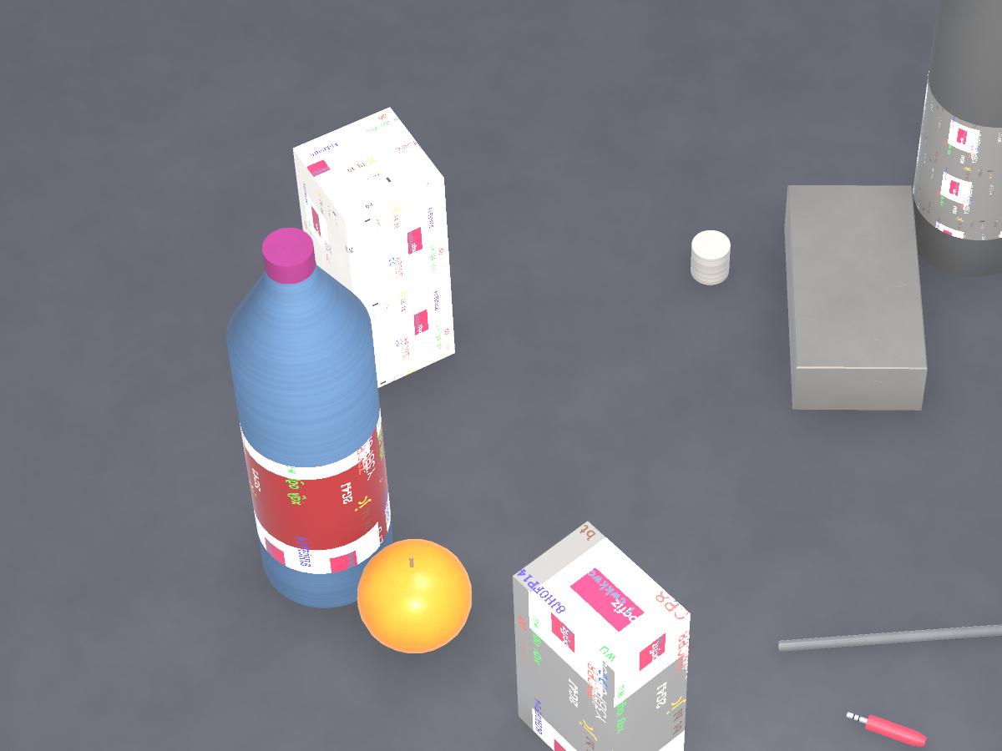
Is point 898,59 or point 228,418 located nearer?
point 228,418

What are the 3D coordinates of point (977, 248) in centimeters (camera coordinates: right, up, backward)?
(33.7, 9.0, -196.9)

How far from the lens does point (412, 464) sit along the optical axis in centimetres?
190.3

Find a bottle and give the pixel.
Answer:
(310, 425)

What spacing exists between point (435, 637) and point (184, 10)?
649 mm

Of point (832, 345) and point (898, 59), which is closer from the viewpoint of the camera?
point (832, 345)

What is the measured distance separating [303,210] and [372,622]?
294 mm

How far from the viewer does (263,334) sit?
1.64 m

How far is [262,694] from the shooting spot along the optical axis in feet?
5.88

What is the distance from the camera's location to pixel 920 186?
1.97m

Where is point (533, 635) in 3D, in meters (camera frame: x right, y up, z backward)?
(0.019, -0.157, -1.678)

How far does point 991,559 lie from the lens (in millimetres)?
1842

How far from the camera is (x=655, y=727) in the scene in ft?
5.58

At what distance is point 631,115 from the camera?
2102 millimetres

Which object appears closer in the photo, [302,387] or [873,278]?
[302,387]

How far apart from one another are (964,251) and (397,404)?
0.42 m

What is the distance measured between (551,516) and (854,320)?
0.25 meters

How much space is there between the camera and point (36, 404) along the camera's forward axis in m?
1.95
